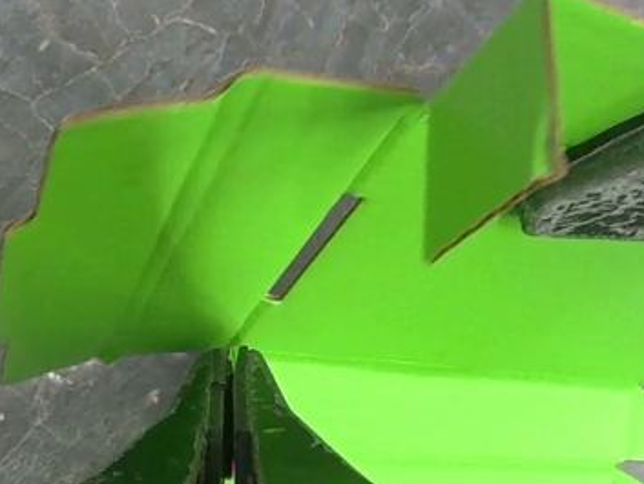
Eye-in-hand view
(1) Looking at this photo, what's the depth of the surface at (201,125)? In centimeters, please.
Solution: The camera is 9.3 cm from the surface at (201,125).
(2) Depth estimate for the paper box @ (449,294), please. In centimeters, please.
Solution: It's about 14.9 cm away.
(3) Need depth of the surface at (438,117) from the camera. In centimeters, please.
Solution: The surface at (438,117) sits about 9.9 cm away.
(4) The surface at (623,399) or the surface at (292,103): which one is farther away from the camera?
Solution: The surface at (623,399) is further.
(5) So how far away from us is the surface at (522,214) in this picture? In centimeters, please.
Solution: 12.6 cm or so.
